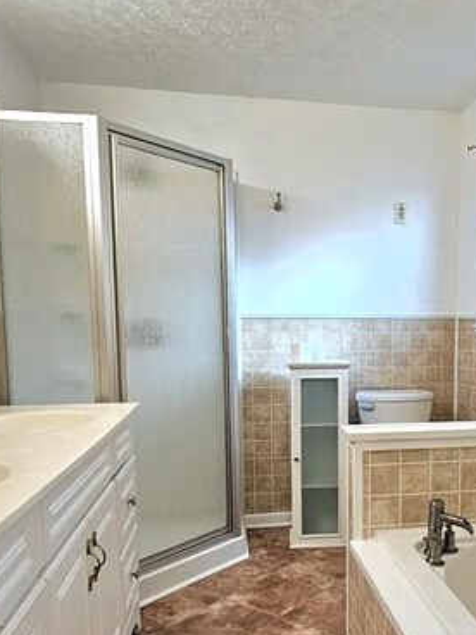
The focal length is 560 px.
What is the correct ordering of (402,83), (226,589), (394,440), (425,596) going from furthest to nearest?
(402,83), (226,589), (394,440), (425,596)

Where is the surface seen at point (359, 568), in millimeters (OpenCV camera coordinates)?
(381, 776, 1596)

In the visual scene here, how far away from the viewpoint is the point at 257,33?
255cm

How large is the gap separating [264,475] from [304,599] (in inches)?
37.2

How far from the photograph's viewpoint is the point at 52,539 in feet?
3.74

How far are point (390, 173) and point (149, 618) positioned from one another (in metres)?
2.60

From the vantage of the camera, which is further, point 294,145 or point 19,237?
point 294,145

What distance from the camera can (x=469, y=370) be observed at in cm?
297

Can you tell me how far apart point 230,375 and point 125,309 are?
64 centimetres

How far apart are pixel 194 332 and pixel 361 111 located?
1.61m

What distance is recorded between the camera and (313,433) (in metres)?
2.99

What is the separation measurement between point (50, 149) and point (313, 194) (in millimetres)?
1375

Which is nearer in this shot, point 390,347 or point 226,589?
point 226,589

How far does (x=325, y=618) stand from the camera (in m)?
2.11

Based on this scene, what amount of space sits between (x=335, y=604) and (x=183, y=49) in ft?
8.29

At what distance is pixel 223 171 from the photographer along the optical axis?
9.59 feet

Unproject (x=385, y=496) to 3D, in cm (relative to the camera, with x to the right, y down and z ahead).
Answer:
(48, 57, 166)

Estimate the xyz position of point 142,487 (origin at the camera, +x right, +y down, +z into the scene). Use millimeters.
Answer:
(-388, 771, 2534)

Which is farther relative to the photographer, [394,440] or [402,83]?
[402,83]

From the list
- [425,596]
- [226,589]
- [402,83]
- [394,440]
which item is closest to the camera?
[425,596]

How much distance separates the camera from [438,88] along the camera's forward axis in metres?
2.93

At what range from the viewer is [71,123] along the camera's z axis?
2.47 m

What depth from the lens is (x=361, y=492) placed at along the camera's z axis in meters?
1.66
